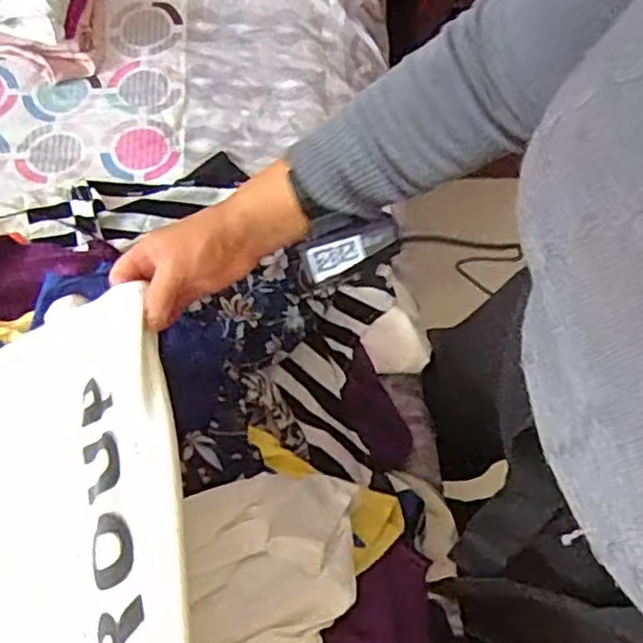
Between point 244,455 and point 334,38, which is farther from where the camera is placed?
point 334,38

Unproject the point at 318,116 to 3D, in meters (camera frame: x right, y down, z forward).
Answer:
(-0.006, -0.273, 0.908)

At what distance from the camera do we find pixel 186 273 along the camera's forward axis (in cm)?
49.9

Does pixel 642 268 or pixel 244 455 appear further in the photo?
pixel 244 455

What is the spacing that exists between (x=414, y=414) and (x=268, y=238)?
0.39 meters

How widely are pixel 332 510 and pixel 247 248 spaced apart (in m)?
0.25

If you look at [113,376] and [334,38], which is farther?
[334,38]

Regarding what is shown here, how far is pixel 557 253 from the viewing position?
0.24m

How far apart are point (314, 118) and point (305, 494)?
0.52 m

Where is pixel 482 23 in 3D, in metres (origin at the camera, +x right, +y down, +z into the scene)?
(0.093, -0.176, 0.412)

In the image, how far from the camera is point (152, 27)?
0.92 m

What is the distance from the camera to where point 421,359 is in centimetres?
80.5

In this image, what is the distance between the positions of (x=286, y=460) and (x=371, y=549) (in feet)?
0.36

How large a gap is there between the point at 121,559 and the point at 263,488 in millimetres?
173

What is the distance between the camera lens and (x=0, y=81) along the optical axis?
0.85 metres

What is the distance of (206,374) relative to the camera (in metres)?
0.64

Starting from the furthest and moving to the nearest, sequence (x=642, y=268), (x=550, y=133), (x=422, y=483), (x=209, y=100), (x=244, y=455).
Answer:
(x=209, y=100)
(x=422, y=483)
(x=244, y=455)
(x=550, y=133)
(x=642, y=268)

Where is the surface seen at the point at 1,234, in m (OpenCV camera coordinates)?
(-0.384, -0.104, 0.782)

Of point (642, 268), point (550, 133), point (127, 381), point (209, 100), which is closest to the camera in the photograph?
point (642, 268)

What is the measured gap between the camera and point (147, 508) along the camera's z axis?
44.1 cm

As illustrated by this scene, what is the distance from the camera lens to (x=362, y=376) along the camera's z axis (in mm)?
799

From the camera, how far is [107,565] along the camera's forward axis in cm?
42.6

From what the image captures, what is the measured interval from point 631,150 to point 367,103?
259 mm
